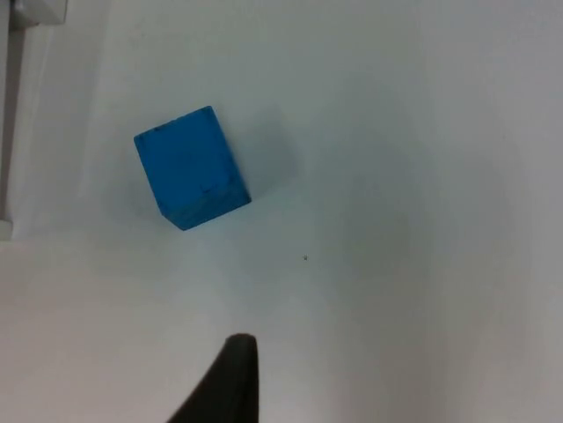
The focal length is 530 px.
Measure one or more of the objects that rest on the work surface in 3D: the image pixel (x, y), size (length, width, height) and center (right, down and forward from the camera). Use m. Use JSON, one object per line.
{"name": "blue cube", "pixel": [194, 178], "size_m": [0.052, 0.048, 0.050], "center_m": [-0.051, -0.022, 0.328]}

